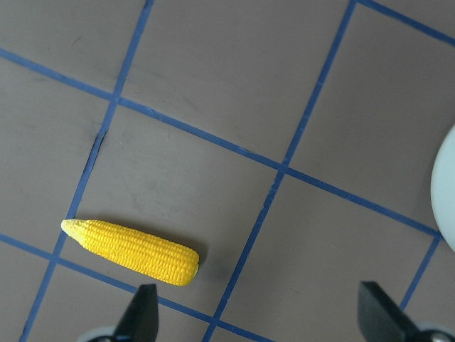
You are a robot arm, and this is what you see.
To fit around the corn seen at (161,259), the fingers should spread 4.5 centimeters.
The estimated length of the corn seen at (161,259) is 18.1 centimeters.
